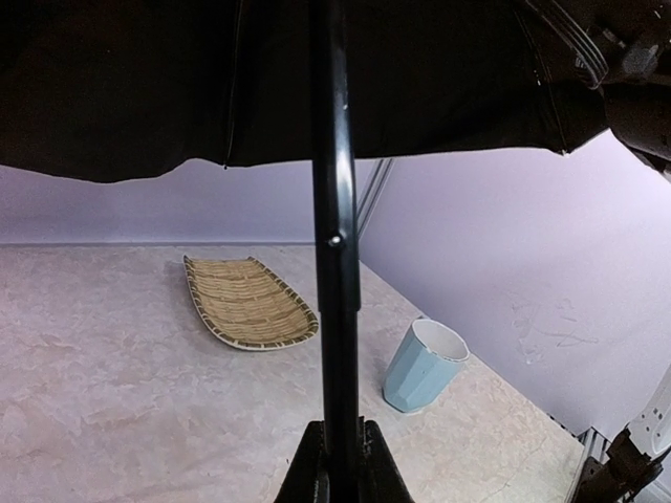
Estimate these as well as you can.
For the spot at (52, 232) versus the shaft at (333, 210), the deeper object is the spot at (52, 232).
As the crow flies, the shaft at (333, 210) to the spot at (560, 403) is 78 centimeters.
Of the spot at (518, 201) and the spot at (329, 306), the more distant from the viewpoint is the spot at (518, 201).
